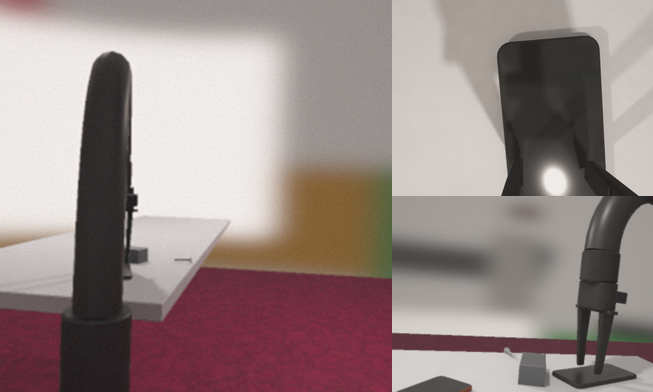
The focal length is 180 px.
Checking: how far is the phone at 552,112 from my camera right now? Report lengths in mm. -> 134 mm
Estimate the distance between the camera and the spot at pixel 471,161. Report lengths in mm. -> 146 mm
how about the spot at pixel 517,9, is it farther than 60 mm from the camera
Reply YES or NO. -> YES
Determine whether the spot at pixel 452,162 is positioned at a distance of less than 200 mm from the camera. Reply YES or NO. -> YES
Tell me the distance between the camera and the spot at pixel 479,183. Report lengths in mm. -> 147 mm
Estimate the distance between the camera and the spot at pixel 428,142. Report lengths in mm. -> 145 mm
